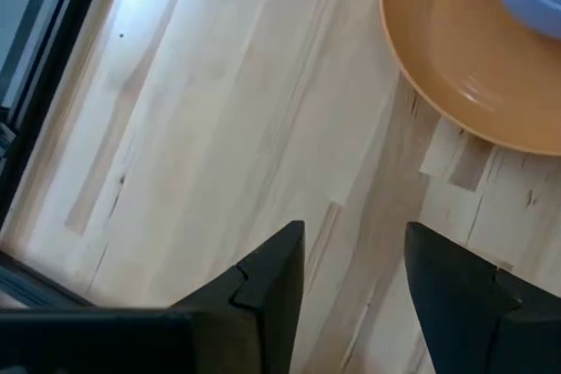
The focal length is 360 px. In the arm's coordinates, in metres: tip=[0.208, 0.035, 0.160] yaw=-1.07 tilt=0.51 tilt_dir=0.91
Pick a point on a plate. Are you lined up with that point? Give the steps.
Plate: pixel (526, 97)
Spot straight below the gripper: (391, 228)
Error right in the image ≈ 0.099 m
Error up in the image ≈ 0.095 m
Image right, in the arm's axes = (cos(yaw), sin(yaw)) = (cos(-1.07), sin(-1.07)) = (0.480, -0.877)
Image up, in the arm's axes = (-sin(yaw), cos(yaw)) = (0.877, 0.480)
Move = error right × image right + error up × image up = 0.099 × (0.480, -0.877) + 0.095 × (0.877, 0.480) = (0.131, -0.041) m
Target = tip + move = (0.208, 0.035) + (0.131, -0.041) = (0.339, -0.006) m
Distance to move = √(0.131² + (-0.041)²) = 0.137 m
Lined up (within 0.02 m)? 0.137 ≥ 0.02, so no
